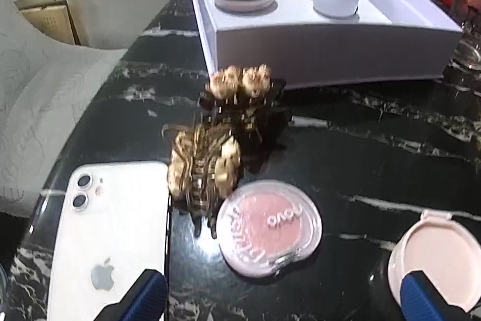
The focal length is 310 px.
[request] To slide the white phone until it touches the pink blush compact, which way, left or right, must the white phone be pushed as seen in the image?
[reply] right
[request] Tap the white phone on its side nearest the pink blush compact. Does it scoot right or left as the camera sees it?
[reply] left
